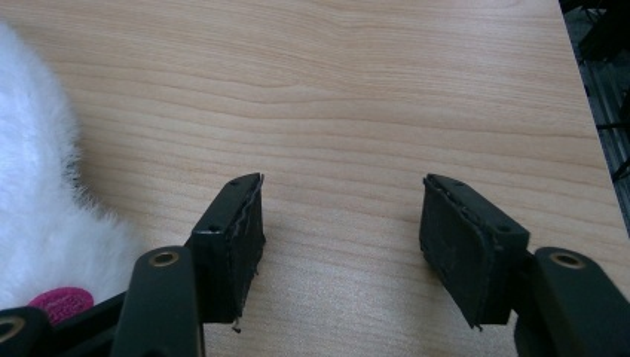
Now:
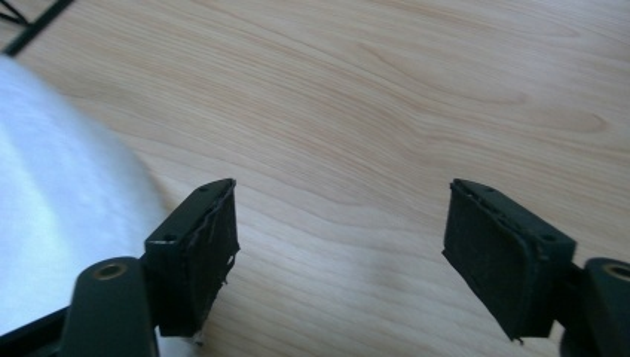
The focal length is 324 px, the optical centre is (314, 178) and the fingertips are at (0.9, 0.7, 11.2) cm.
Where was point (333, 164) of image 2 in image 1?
[258, 57]
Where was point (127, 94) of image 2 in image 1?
[37, 29]
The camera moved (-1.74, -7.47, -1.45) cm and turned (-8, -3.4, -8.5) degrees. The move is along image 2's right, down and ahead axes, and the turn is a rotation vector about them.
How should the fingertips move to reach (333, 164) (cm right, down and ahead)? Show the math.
Same point in image 1: (258, 57)
Lens distortion: small
With the camera's turn undone = (258, 57) rotated by (8, 3.4, 8.5) degrees = (298, -3)
Disparity in y = -3 − 164 = -167 px
Pixels from centre = -3 − 178 = -181 px
Depth = (focal length × move down − pixels from centre × move ahead) ÷ disparity = (324 × (-7.47) − (-181) × (-1.45)) ÷ (-167) = (-2420.28 − 262.45) ÷ (-167) = -2682.73 ÷ (-167) = 16.1 cm
Right of the camera = (x − centre x) × depth ÷ focal length = (333 − 314) × 16.1 ÷ 324 = 0.9 cm
Down from the camera = (y − centre y) × depth ÷ focal length = (164 − 178) × 16.1 ÷ 324 = -0.7 cm
From the fingertips = (right, down, depth) − fingertips = (0.9, -0.7, 16.1) − (0.9, 0.7, 11.2) = (0.0, -1.4, 4.9) cm
Between the fingers? no
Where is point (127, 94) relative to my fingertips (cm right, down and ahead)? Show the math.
Same point in image 1: (37, 29)
Lens distortion: small
With the camera's turn undone = (37, 29) rotated by (8, 3.4, 8.5) degrees = (76, -62)
Disparity in y = -62 − 94 = -156 px
Pixels from centre = -62 − 178 = -240 px
Depth = (focal length × move down − pixels from centre × move ahead) ÷ disparity = (324 × (-7.47) − (-240) × (-1.45)) ÷ (-156) = (-2420.28 − 348) ÷ (-156) = -2768.28 ÷ (-156) = 17.7 cm
Right of the camera = (x − centre x) × depth ÷ focal length = (127 − 314) × 17.7 ÷ 324 = -10.2 cm
Down from the camera = (y − centre y) × depth ÷ focal length = (94 − 178) × 17.7 ÷ 324 = -4.6 cm
From the fingertips = (right, down, depth) − fingertips = (-10.2, -4.6, 17.7) − (0.9, 0.7, 11.2) = (-11.1, -5.3, 6.5) cm
Between the fingers? no
